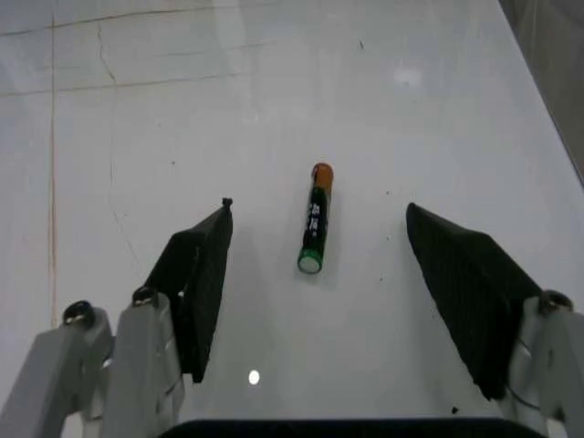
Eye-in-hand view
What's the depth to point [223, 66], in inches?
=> 8.4
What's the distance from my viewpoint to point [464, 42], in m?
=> 0.201
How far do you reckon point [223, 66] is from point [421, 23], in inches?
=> 6.0
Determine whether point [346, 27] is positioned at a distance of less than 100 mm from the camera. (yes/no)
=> no
